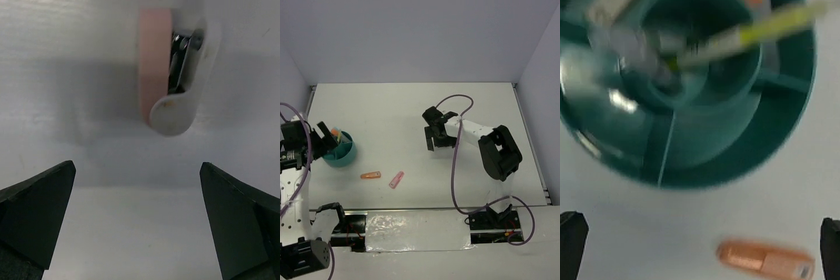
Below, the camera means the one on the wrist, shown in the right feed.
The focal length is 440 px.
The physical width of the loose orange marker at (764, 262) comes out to 1.2 inches.
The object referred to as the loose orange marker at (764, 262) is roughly 3.5 inches long.
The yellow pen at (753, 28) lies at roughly 8.2 inches from the camera.
